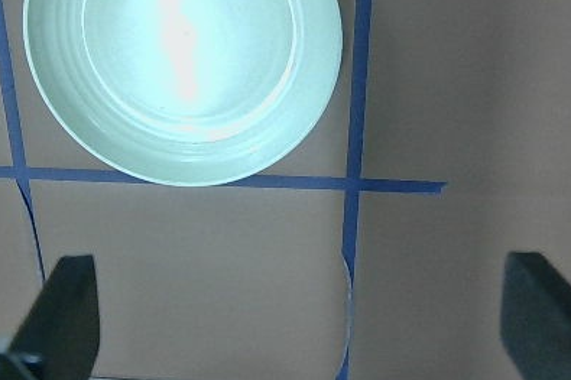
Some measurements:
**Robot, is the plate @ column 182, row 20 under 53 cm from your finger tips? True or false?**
true

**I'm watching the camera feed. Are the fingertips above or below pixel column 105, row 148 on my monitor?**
below

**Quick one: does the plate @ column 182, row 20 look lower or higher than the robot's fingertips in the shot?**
higher

